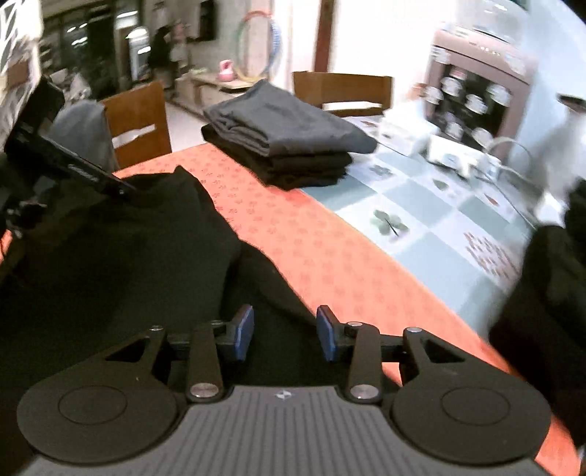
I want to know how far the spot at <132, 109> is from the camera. ~48.2 centimeters
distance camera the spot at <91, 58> ~283.6 centimeters
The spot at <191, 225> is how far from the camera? ~26.1 centimeters
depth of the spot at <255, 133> ~37.3 centimeters
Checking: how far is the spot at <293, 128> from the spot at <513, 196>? ~54.2 centimeters
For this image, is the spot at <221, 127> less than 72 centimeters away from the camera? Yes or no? Yes
